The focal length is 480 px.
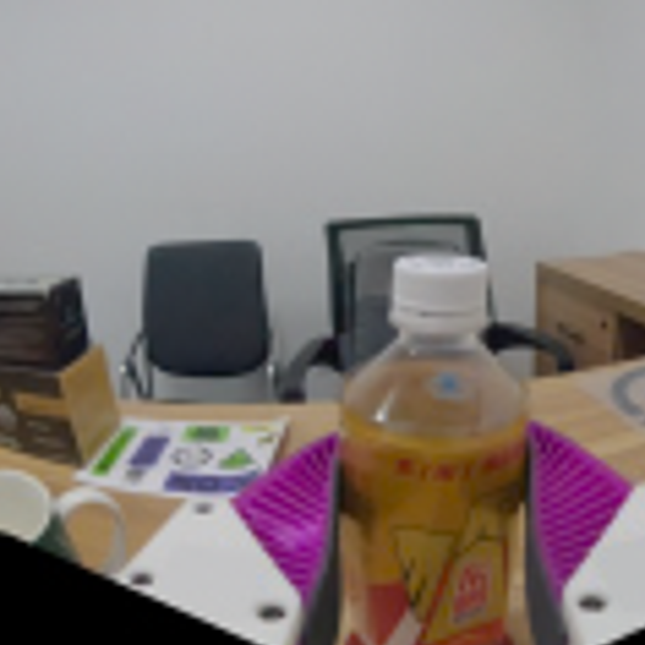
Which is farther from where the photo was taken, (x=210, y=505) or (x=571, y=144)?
(x=571, y=144)

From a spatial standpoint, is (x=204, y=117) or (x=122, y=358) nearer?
(x=204, y=117)

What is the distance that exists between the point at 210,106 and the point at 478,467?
1.54 meters

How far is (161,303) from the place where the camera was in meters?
1.35

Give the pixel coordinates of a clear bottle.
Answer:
[434,461]

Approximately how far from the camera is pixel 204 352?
1352mm

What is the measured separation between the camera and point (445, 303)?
4.42 inches

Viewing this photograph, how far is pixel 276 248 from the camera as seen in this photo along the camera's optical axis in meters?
1.53

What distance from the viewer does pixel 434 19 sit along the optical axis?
1.34 metres

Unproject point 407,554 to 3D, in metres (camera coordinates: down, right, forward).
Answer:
(0.064, 0.019, 0.118)

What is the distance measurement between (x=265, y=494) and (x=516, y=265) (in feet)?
5.36

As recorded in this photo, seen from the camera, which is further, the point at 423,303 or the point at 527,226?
the point at 527,226

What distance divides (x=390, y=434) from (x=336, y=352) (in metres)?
1.07

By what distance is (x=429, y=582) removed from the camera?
11.8 centimetres

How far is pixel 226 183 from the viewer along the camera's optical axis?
1.47 metres

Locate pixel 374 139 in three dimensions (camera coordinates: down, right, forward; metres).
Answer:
(-0.584, 0.153, 1.449)

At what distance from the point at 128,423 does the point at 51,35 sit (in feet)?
5.25

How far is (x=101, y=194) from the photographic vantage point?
57.77 inches
